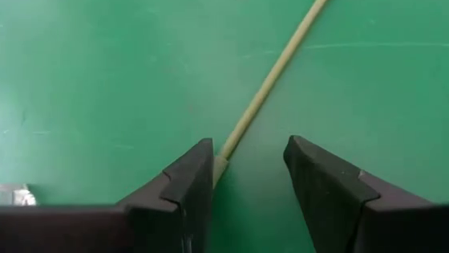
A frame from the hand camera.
If the end effector wanted to touch the pale stem at pixel (273, 75), how should it shift along each of its own axes? A rough figure will do. Head 1 centimetre to the right, 3 centimetres up and 2 centimetres forward.
